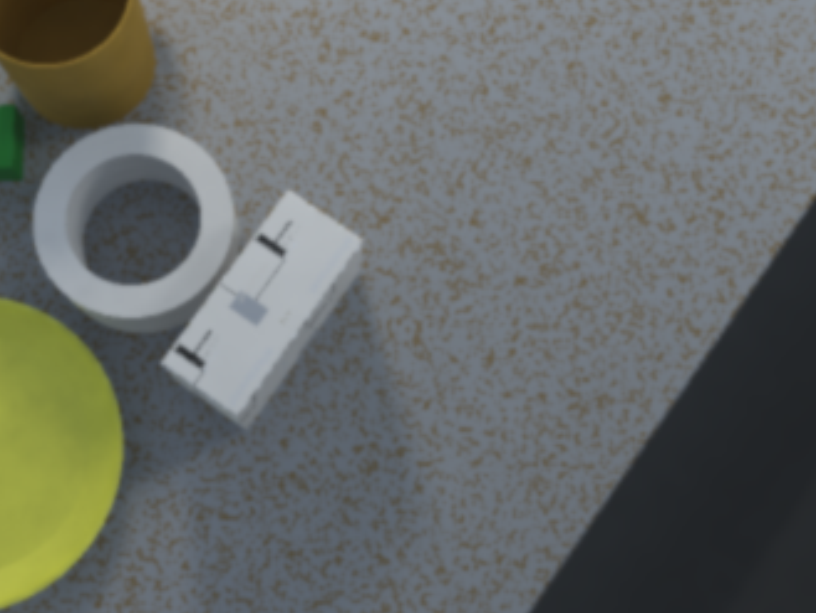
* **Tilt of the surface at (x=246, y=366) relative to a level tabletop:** 0°
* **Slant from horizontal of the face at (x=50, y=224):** 1°
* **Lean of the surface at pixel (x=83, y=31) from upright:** 90°
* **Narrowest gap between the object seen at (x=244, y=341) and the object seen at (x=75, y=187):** 1 cm
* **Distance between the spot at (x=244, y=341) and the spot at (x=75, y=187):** 14 cm
